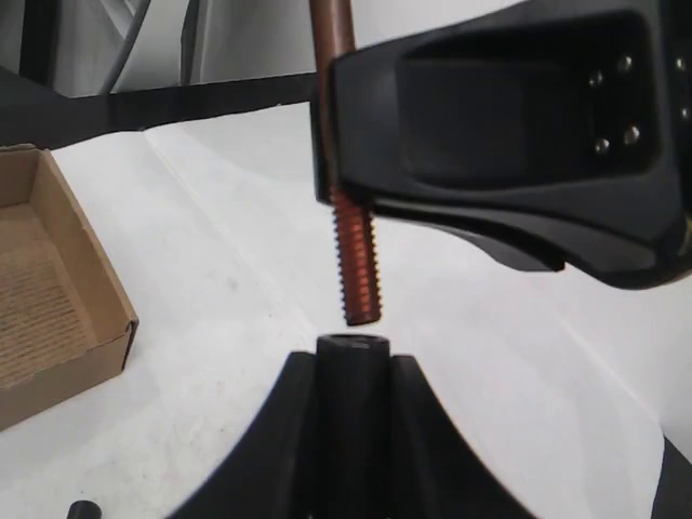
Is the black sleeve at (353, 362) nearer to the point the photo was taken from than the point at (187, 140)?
yes
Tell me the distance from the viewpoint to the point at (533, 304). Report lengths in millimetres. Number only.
565
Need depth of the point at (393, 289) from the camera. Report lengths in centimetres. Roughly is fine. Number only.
48
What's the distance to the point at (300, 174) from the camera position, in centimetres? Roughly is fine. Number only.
56
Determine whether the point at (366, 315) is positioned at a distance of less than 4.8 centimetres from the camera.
no
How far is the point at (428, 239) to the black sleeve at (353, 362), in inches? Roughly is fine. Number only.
19
